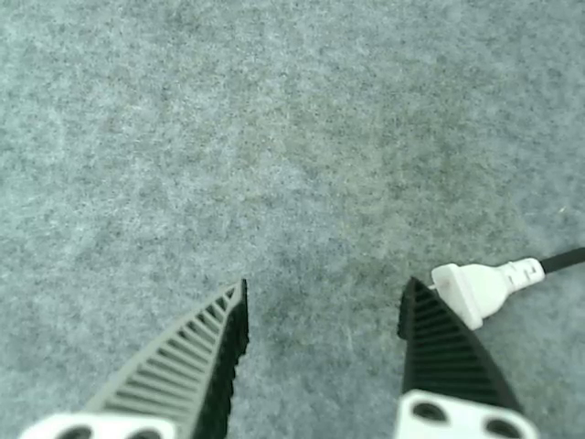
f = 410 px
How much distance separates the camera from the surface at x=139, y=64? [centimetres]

17.6 cm

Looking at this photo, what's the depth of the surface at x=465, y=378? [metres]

0.085 m

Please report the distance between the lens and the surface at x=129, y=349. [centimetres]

15.0 cm

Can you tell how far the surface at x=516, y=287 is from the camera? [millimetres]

152 mm

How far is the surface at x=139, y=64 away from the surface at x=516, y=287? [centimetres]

17.5 cm

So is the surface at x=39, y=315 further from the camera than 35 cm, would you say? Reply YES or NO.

NO

